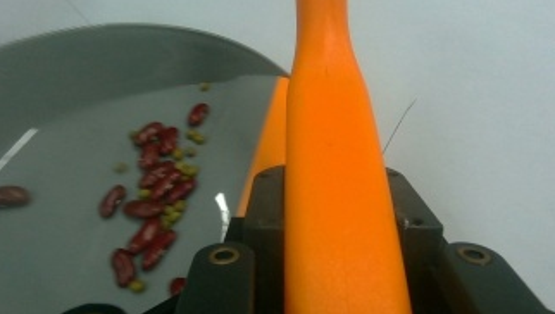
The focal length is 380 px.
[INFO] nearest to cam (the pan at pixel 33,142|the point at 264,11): The pan at pixel 33,142.
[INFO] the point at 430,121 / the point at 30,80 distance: 18.9cm.
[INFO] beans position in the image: 152,195
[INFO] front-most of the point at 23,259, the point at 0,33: The point at 23,259.
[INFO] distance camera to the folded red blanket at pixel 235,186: No folded red blanket in this image.
